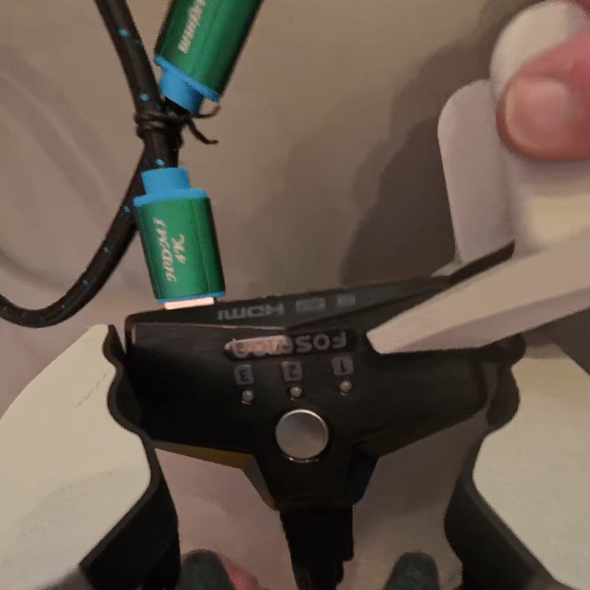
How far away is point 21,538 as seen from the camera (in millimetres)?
60

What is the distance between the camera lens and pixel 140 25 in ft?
0.588

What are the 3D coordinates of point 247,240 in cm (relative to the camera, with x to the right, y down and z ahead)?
(-2.1, -2.3, 19.2)

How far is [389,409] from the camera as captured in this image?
0.105m

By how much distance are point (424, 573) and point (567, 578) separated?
0.020 metres

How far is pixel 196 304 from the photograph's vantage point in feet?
0.361

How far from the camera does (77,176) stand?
0.603 ft

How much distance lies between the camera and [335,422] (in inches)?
4.17

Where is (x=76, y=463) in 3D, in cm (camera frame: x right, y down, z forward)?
(-4.0, 3.1, 7.3)

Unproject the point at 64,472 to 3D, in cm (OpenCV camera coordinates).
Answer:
(-4.1, 3.2, 7.1)

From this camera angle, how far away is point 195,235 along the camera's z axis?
106 millimetres

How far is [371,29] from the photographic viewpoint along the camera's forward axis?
186mm

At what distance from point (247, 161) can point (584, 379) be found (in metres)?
0.152

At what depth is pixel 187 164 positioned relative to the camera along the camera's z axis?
0.186 metres
